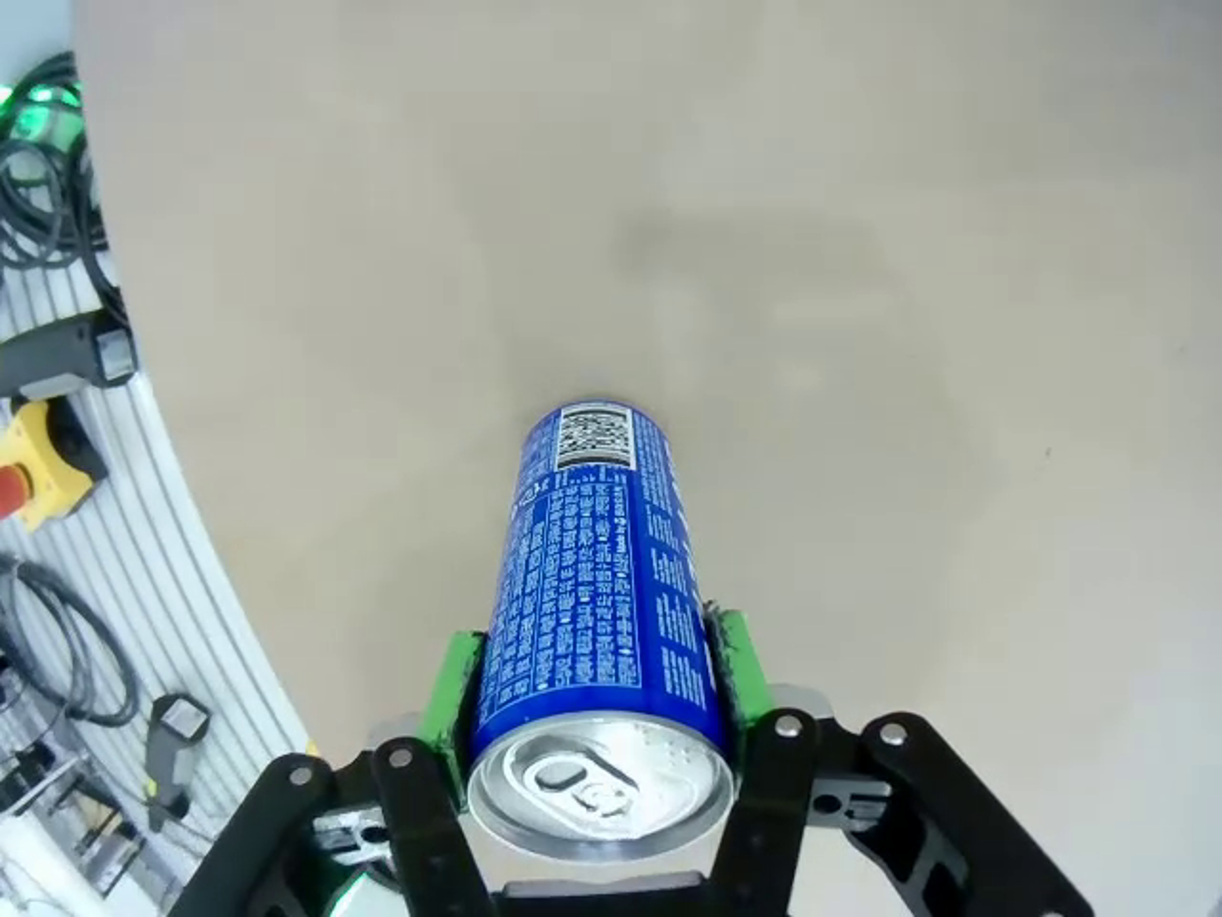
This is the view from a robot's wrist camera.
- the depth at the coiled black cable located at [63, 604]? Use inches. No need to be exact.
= 19
